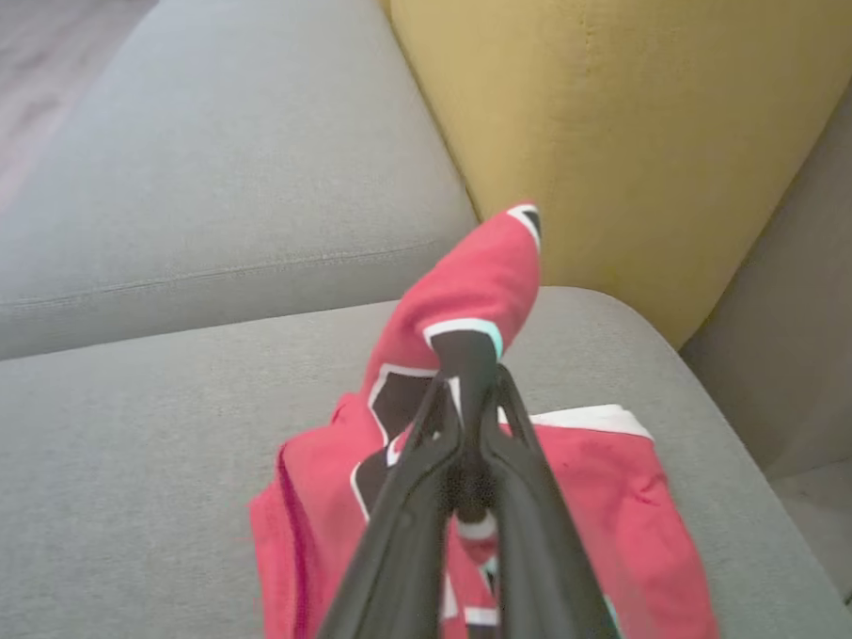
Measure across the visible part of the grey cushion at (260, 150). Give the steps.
Actual size ≈ 50.8 cm
Edges: (26, 186), (433, 124)
Size in pixels = sqrt((433 - 26)^2 + (186 - 124)^2) = 412 px
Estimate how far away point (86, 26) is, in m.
2.019
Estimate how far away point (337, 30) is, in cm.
87.7
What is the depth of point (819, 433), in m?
0.591
